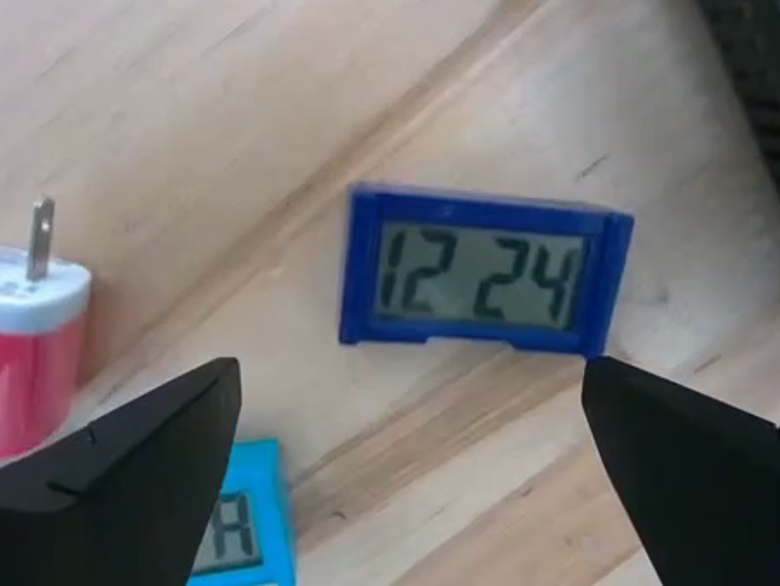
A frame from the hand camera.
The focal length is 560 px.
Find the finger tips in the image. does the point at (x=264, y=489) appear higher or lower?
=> lower
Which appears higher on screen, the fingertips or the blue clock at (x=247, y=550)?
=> the fingertips
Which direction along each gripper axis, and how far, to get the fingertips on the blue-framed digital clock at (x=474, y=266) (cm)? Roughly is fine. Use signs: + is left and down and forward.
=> [-1, -2, 2]
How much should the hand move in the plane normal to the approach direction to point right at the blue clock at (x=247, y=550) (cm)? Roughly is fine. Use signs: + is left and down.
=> [4, 6]
